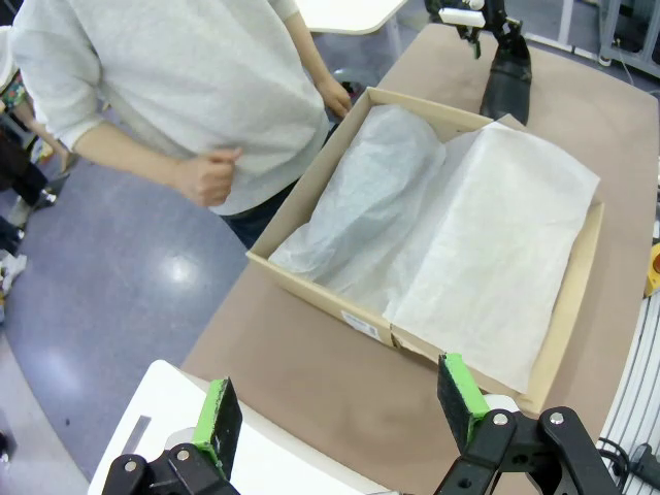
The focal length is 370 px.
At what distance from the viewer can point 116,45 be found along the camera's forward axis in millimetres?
393

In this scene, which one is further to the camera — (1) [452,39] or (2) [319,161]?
(1) [452,39]

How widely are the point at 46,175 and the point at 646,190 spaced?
13.400 feet

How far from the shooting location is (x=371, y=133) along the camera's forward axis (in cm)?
52.1

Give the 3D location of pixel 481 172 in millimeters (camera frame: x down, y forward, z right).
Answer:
(-104, 450, 194)

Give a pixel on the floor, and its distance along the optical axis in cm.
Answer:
(177, 270), 189.4 cm

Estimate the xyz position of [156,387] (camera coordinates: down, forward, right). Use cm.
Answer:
(16.7, 41.5, -21.9)

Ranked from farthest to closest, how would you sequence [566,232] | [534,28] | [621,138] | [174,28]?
[534,28] → [621,138] → [566,232] → [174,28]

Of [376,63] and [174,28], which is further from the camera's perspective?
[376,63]

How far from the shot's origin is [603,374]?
40.3cm

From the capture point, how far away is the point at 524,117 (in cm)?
58.1

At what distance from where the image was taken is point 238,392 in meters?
0.524

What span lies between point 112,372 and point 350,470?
1.803 metres

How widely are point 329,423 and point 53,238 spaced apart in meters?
2.900

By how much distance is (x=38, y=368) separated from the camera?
1.882 metres

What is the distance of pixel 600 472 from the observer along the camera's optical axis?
0.063 metres

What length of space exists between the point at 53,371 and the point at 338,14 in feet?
8.097

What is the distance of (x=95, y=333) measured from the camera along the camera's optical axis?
1.865 meters
